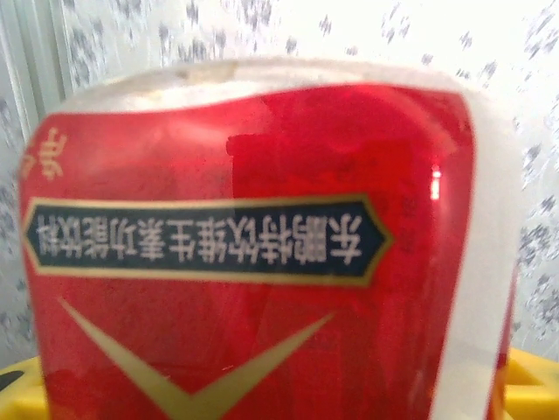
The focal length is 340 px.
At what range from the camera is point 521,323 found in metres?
0.38

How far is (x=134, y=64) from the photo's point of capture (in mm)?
320

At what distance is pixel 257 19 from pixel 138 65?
12.1 cm

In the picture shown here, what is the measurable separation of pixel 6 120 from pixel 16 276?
15.2 cm

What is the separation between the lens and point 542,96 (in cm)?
28.8

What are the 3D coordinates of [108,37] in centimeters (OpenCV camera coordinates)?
(-16.2, -16.0, 31.4)

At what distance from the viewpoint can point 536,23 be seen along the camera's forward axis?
0.878ft

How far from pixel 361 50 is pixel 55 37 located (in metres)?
0.28

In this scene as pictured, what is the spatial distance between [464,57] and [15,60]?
1.269 ft

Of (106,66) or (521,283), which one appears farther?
(521,283)

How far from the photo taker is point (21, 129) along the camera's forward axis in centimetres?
31.6

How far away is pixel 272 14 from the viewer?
28.9 centimetres

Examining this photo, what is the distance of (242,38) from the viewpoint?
11.79 inches

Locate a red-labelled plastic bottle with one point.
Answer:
[262,262]

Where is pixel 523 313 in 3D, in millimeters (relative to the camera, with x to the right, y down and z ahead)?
(267, 115, 377)

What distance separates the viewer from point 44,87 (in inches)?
12.56

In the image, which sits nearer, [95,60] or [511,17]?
[511,17]

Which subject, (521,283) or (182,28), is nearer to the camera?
(182,28)
